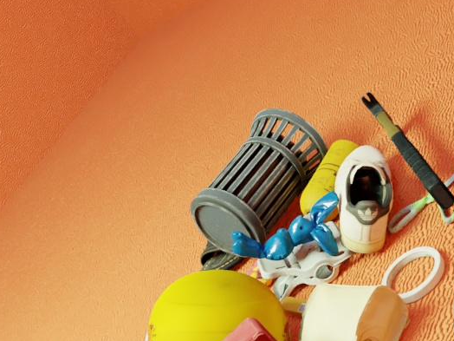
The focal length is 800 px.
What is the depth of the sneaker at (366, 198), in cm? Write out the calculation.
Edges: (358, 147), (371, 253)
Actual size parallel to the image plane ≈ 16.5 cm
Size in the image = √((371 - 358)² + (253 - 147)²) = 107 px
Depth = focal length · actual size / size in the image = 800 · 16.5 / 107 = 123.4 cm
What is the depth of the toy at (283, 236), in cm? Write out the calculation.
Edges: (231, 236), (329, 228)
Actual size parallel to the image plane ≈ 14.9 cm
Size in the image = √((329 - 231)² + (236 - 228)²) = 98 px
Depth = focal length · actual size / size in the image = 800 · 14.9 / 98 = 121.6 cm
